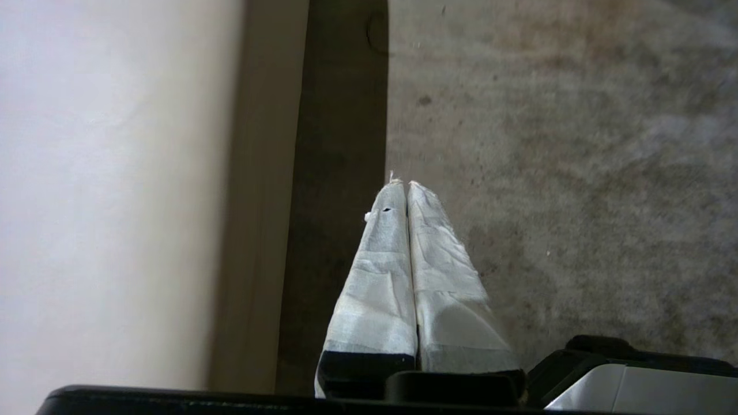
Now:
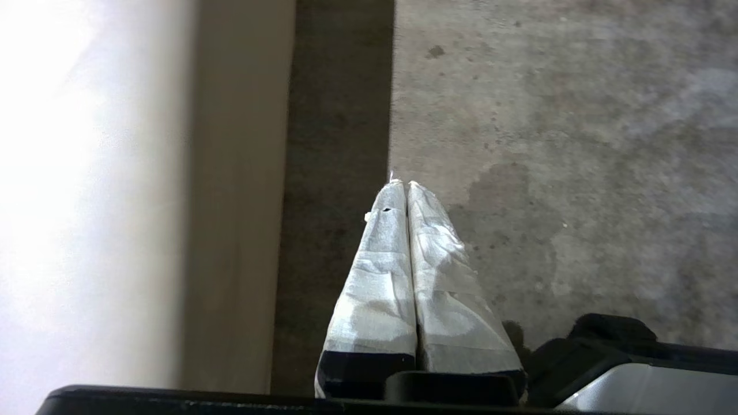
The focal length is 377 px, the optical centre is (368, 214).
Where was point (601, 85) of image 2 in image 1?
[571, 128]
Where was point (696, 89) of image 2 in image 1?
[654, 131]
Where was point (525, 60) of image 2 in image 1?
[503, 107]
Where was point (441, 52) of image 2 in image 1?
[429, 101]
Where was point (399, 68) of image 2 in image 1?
[393, 114]
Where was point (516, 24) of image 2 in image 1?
[494, 78]
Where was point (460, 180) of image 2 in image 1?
[450, 212]
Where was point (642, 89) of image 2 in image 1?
[607, 131]
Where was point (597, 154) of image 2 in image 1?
[573, 188]
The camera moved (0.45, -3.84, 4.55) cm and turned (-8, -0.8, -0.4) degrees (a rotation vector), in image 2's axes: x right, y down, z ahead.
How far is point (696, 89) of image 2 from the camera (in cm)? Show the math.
In image 1: (654, 131)
Lens distortion: small
Corrected for the turn = (654, 131) rotated by (8, 0.8, 0.4) degrees = (675, 75)
Parallax in x = 675 − 696 = -21 px
Pixels from centre = 675 − 368 = 307 px
Depth = (focal length × move right − pixels from centre × move ahead) ÷ parallax = (377 × 0.45 − 307 × 4.55) ÷ (-21) = (169.65 − 1396.85) ÷ (-21) = -1227.2 ÷ (-21) = 58.4 cm
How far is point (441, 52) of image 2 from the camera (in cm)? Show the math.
In image 1: (429, 101)
Lens distortion: small
Corrected for the turn = (429, 101) rotated by (8, 0.8, 0.4) degrees = (439, 41)
Parallax in y = 41 − 52 = -11 px
Pixels from centre = 41 − 214 = -173 px
Depth = (focal length × move down − pixels from centre × move ahead) ÷ parallax = (377 × (-3.84) − (-173) × 4.55) ÷ (-11) = (-1447.68 − (-787.15)) ÷ (-11) = -660.53 ÷ (-11) = 60.0 cm
